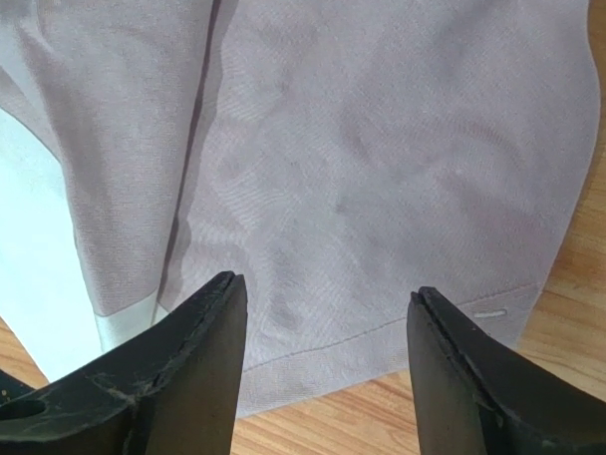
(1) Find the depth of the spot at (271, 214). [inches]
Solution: Roughly 7.6 in from the viewpoint.
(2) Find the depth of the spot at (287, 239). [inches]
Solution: Roughly 7.6 in from the viewpoint.
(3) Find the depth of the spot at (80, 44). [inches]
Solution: Roughly 7.9 in from the viewpoint.
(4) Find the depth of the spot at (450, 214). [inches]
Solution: Roughly 6.7 in from the viewpoint.
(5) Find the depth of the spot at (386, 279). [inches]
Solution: Roughly 7.2 in from the viewpoint.
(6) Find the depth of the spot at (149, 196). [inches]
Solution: Roughly 8.2 in from the viewpoint.
